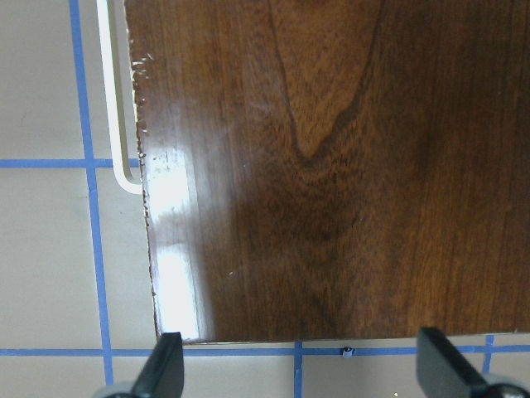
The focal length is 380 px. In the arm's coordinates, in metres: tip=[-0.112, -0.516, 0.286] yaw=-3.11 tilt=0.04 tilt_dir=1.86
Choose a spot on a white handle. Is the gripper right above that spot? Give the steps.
White handle: at (120, 167)
Where the gripper would land: (286, 274)
Offset right in the picture ≈ -0.117 m
Offset up in the picture ≈ 0.066 m
Picture right, in the arm's axes = (cos(yaw), sin(yaw)) = (cos(-3.11), sin(-3.11)) = (-1.000, -0.032)
Picture up, in the arm's axes = (-sin(yaw), cos(yaw)) = (0.032, -1.000)
Move = offset right · picture right + offset up · picture up = -0.117 · (-1.000, -0.032) + 0.066 · (0.032, -1.000) = (0.119, -0.062) m
Goal = tip + move = (-0.112, -0.516) + (0.119, -0.062) = (0.007, -0.578) m
Length of the move = √(0.119² + (-0.062)²) = 0.134 m
Lined up (within 0.02 m)? 0.134 ≥ 0.02, so no
